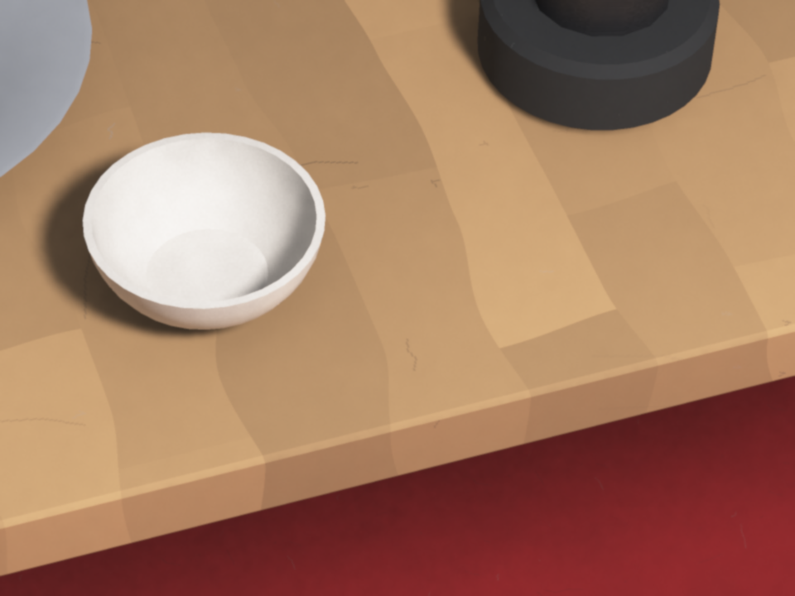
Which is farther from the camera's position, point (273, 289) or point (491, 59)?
point (491, 59)

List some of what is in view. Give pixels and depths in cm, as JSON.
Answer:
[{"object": "bowl", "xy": [204, 228], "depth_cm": 99.6}]

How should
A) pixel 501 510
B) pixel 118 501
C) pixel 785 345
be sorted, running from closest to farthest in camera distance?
pixel 118 501 < pixel 785 345 < pixel 501 510

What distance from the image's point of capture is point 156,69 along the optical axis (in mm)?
1058

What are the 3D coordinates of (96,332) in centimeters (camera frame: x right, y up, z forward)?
(-10.8, -1.2, 96.6)

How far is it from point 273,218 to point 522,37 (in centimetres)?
12.1

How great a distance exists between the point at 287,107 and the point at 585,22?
12.1 cm

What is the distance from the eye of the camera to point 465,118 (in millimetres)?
1043

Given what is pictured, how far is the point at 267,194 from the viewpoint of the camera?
0.99m

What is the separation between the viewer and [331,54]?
3.497ft

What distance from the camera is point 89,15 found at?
105.4 cm

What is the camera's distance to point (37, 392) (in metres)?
0.95

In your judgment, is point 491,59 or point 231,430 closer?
point 231,430

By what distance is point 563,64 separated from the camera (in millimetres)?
1016

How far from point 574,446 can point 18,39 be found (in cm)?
78.6

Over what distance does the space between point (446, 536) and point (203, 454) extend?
0.80 m

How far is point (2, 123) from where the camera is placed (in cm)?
102.0

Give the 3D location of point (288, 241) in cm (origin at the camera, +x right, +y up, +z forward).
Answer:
(-4.0, 2.1, 98.2)
